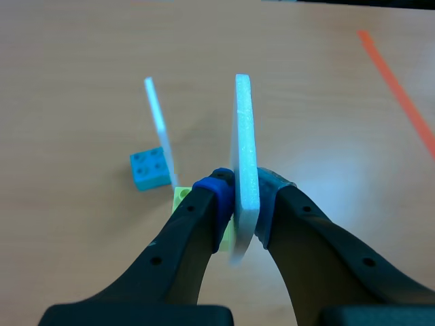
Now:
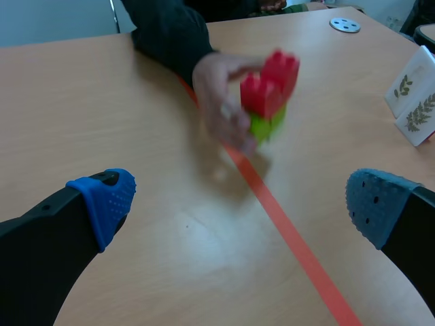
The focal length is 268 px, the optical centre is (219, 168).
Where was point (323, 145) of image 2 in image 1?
out of view
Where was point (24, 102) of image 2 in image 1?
[226, 49]
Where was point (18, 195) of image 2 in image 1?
[217, 136]
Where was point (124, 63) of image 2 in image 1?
[323, 35]
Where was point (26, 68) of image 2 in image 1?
[230, 17]
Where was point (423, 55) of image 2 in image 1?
out of view
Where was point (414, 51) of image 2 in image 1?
out of view
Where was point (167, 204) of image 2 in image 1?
[365, 198]
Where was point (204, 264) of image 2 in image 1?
hidden
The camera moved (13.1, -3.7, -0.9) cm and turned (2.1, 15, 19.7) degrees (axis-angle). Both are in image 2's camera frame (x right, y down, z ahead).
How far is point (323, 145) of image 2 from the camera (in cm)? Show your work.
Match in image 1: out of view, so can't triangulate
Depth by eye ≈ 37.0 cm
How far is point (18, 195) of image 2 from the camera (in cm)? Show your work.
Match in image 1: (217, 136)
Lens distortion: small
Without the rotation = (217, 136) rotated by (-2.1, -15, -19.7) degrees = (137, 160)
Shift in x = 137 - 18 = 119 px
Pixels from centre = 137 - 219 = -82 px
Depth = (focal length × move right - pixels from centre × move ahead) / shift = (268 × 13.1 - (-82) × (-0.9)) / 119 = (3510.8 - 73.8) / 119 = 3437 / 119 = 28.9 cm
